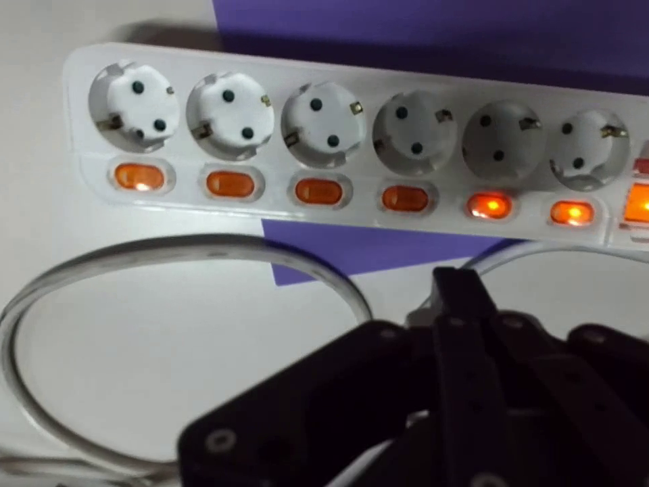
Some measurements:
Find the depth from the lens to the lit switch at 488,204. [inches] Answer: ~9.3 inches
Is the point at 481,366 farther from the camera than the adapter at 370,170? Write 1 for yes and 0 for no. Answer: 0
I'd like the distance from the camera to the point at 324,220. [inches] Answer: ~9.6 inches
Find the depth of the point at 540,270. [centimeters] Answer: ~28.7 centimeters
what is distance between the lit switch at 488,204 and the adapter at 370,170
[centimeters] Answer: ~6.0 centimeters
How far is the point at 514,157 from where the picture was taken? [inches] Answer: ~9.6 inches
